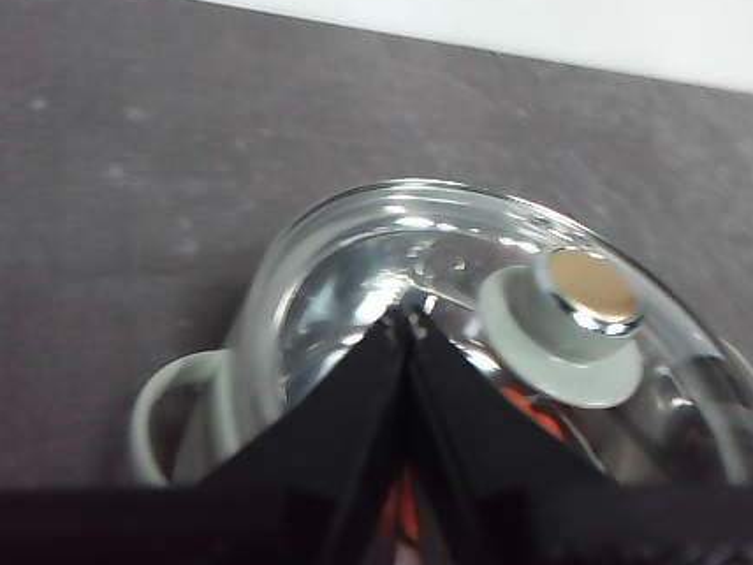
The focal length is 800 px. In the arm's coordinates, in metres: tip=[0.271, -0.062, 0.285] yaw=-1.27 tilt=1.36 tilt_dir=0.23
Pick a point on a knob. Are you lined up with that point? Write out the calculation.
Knob: pixel (576, 308)
Where the gripper would land if it went straight down: below the picture
Error right in the picture ~ 0.092 m
Error up in the picture ~ 0.117 m
Picture right, in the arm's axes = (cos(yaw), sin(yaw)) = (cos(-1.27), sin(-1.27)) = (0.296, -0.955)
Picture up, in the arm's axes = (-sin(yaw), cos(yaw)) = (0.955, 0.296)
Move = error right * picture right + error up * picture up = 0.092 * (0.296, -0.955) + 0.117 * (0.955, 0.296) = (0.139, -0.053) m
Goal = tip + move = (0.271, -0.062) + (0.139, -0.053) = (0.410, -0.115) m
Length of the move = sqrt(0.139**2 + (-0.053)**2) = 0.149 m
Lined up (within 0.02 m)? 0.149 >= 0.02, so no
